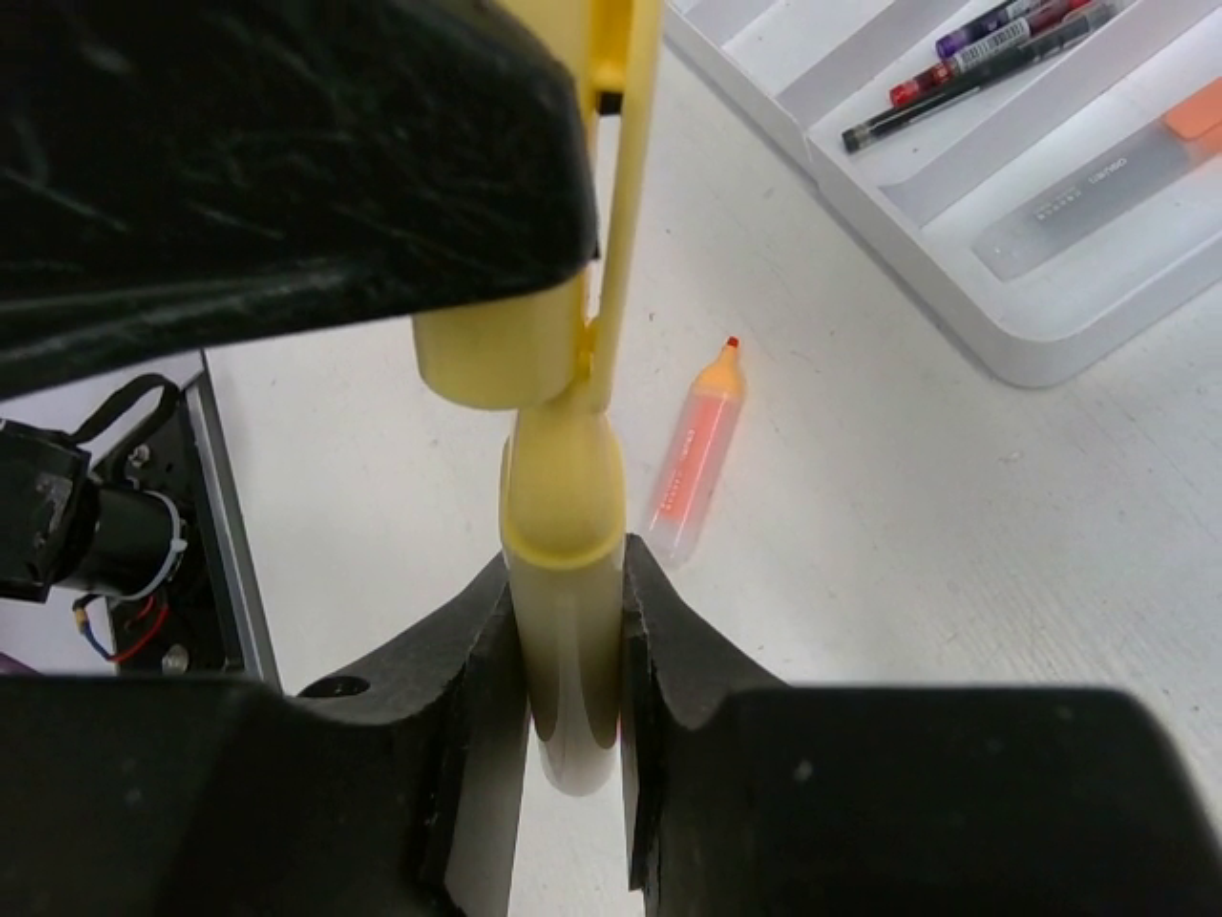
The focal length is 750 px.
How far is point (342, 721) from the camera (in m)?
0.044
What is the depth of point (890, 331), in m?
0.313
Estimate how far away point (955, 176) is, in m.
0.303
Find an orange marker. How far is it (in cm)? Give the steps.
Pixel: (697, 449)
Endpoints: (672, 441), (725, 458)
Size in the image = sqrt((725 - 672)**2 + (458 - 441)**2) = 56 px
Real size ~ 2.4 cm
Distance from the camera = focal length * real size / size in the image = 750 * 2.4 / 56 = 32.1 cm
